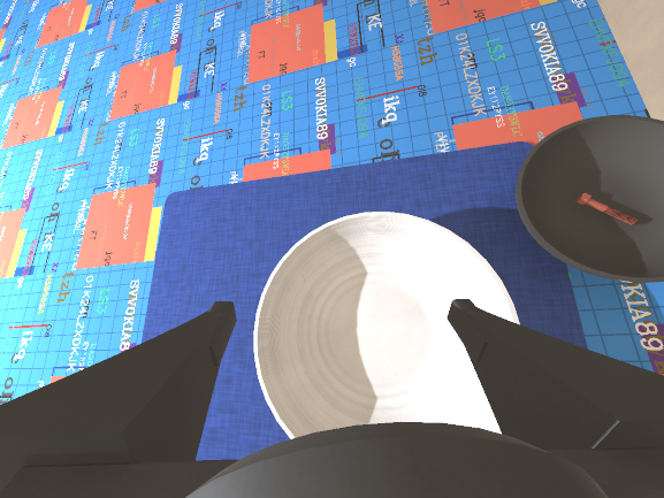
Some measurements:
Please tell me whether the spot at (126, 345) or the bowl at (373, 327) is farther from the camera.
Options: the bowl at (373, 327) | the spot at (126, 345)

the spot at (126, 345)

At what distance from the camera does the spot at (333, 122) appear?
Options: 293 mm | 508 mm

293 mm

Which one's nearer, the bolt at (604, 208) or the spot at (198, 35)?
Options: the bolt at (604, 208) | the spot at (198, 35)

the bolt at (604, 208)

